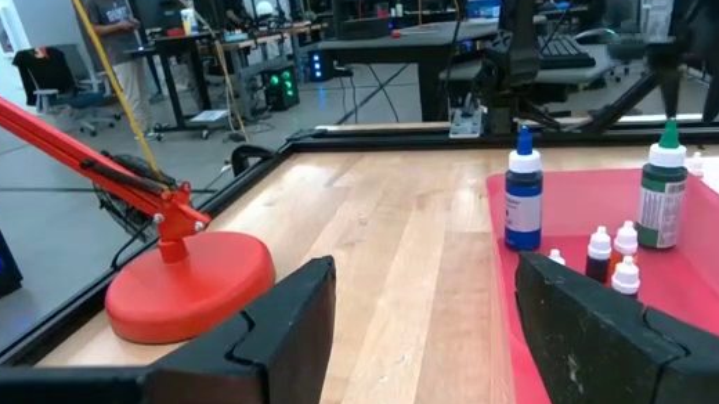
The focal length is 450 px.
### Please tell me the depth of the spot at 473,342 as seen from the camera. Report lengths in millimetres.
~329 millimetres

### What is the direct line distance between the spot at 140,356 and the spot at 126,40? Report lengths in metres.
~3.550 metres

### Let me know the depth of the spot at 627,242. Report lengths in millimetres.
~353 millimetres

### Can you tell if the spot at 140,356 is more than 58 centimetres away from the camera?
no

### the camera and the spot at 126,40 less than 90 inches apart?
no

